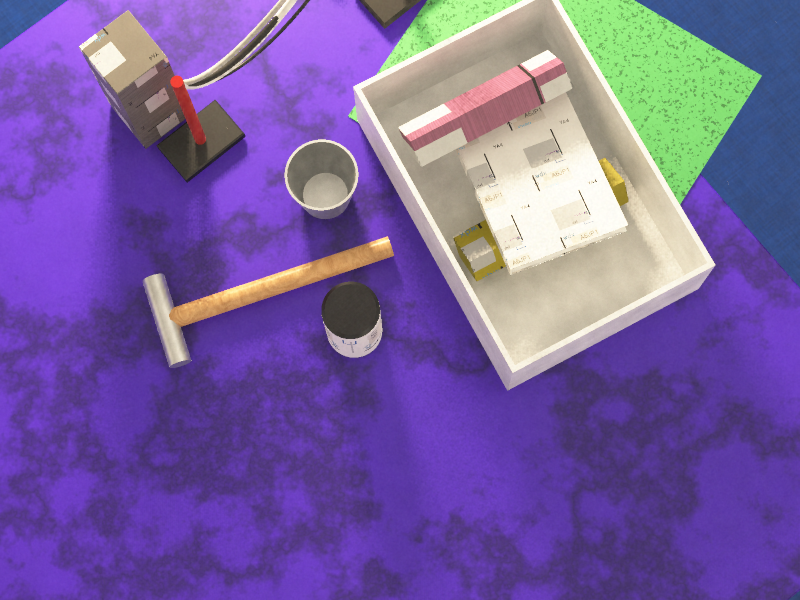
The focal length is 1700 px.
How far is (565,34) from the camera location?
200.4 centimetres

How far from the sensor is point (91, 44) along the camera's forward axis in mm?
1894

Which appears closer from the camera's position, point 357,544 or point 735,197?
point 357,544

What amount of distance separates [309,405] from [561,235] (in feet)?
1.173

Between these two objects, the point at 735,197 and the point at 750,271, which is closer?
the point at 750,271

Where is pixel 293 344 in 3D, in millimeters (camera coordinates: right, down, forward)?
(-127, 53, 2023)

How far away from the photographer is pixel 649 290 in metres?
2.027

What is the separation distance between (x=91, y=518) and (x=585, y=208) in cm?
67.6

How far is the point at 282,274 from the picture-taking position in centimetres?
201.7

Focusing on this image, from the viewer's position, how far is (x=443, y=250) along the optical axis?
1.928 m

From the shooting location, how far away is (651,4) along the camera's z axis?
294.8 centimetres

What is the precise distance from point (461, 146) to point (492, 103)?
6.8cm

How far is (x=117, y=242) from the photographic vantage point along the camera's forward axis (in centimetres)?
205.3

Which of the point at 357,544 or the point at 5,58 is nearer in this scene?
the point at 357,544

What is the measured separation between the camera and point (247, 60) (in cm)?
195.9

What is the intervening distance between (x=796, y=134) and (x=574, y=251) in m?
0.998

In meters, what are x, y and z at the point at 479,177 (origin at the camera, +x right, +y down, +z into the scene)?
(0.092, -0.142, 1.972)
